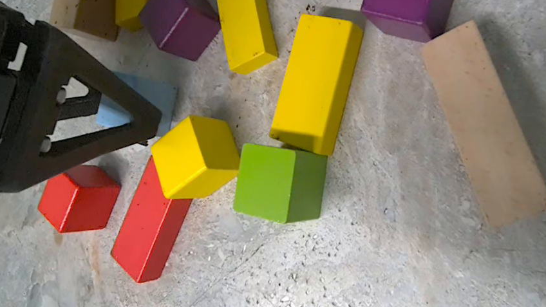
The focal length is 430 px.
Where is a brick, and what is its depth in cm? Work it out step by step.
Position in the image: (506, 179)
Edge pixels: (454, 139), (514, 113)
Size in the image = √((514 - 454)² + (139 - 113)²) = 65 px
Physical size ≈ 2.5 cm
Distance = focal length · physical size / size in the image = 430 · 2.5 / 65 = 16.5 cm
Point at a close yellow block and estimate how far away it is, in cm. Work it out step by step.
Position in the image: (309, 112)
Edge pixels: (285, 75), (348, 91)
Size in the image = √((348 - 285)² + (91 - 75)²) = 65 px
Physical size ≈ 3.2 cm
Distance = focal length · physical size / size in the image = 430 · 3.2 / 65 = 21.2 cm
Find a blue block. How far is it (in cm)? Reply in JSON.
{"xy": [158, 93], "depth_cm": 26.8}
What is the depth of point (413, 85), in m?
0.202
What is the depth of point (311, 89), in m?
0.208
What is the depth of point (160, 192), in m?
0.240
